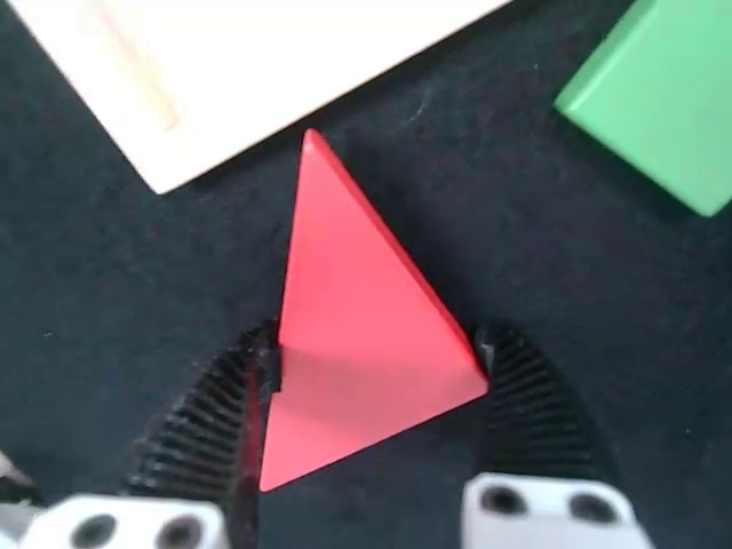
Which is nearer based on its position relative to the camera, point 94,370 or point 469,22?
point 469,22

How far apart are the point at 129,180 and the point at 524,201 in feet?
0.279

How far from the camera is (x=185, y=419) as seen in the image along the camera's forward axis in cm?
9.4

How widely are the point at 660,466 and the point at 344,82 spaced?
131 mm

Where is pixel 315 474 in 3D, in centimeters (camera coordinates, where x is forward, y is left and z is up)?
(15.5, 1.3, -6.2)

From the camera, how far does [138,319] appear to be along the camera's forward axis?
5.21 inches

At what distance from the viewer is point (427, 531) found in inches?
6.44

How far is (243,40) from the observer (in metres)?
0.097

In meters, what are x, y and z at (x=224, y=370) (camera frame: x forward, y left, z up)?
(0.106, 0.027, -0.021)

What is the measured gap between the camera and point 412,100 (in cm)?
10.1

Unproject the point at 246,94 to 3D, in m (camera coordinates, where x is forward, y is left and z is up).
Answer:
(0.100, 0.022, 0.033)

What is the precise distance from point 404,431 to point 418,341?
0.147 ft

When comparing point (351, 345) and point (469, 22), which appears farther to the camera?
point (351, 345)

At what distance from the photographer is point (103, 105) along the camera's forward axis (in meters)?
0.100

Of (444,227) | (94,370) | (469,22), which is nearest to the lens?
(469,22)

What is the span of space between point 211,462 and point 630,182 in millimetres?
95

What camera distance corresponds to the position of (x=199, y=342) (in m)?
0.135

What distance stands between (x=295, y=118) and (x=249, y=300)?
48 millimetres

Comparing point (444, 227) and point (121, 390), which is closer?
point (444, 227)

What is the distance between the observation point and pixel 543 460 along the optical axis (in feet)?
0.278

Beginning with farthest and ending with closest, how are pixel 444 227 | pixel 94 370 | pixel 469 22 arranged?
pixel 94 370, pixel 444 227, pixel 469 22

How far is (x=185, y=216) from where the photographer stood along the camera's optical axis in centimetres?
11.7

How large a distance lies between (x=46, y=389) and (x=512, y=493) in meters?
0.131
